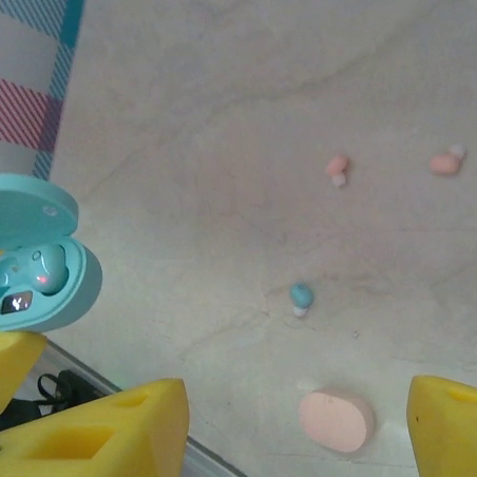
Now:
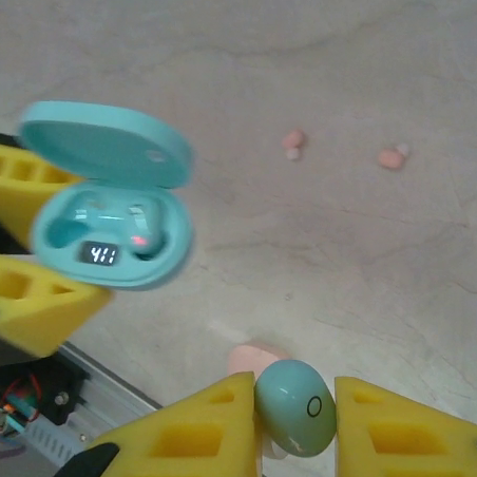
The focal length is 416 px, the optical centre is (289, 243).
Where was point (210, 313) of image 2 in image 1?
[277, 362]
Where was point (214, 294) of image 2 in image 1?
[279, 341]
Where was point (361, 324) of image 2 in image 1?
[443, 355]
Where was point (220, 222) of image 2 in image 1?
[276, 263]
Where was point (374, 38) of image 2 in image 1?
[405, 47]
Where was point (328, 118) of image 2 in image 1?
[371, 137]
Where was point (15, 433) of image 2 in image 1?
out of view
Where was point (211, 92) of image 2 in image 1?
[253, 138]
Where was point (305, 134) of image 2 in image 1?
[348, 158]
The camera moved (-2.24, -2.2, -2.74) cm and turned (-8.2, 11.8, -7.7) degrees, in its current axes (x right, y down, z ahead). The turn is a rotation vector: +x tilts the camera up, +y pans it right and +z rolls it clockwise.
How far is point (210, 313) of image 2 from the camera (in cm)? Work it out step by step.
In image 1: (277, 362)
Lens distortion: small
Corrected for the turn = (277, 362) rotated by (8.2, -11.8, 7.7) degrees = (179, 294)
Disparity in x = 179 − 210 = -31 px
Pixels from centre = 179 − 289 = -110 px
Depth = (focal length × move right − pixels from centre × move ahead) ÷ disparity = (416 × (-2.24) − (-110) × (-2.74)) ÷ (-31) = (-931.84 − 301.4) ÷ (-31) = -1233.24 ÷ (-31) = 39.8 cm
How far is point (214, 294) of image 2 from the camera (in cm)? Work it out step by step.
In image 1: (279, 341)
Lens distortion: small
Corrected for the turn = (279, 341) rotated by (8.2, -11.8, 7.7) degrees = (184, 274)
Disparity in x = 184 − 214 = -30 px
Pixels from centre = 184 − 289 = -105 px
Depth = (focal length × move right − pixels from centre × move ahead) ÷ disparity = (416 × (-2.24) − (-105) × (-2.74)) ÷ (-30) = (-931.84 − 287.7) ÷ (-30) = -1219.54 ÷ (-30) = 40.7 cm
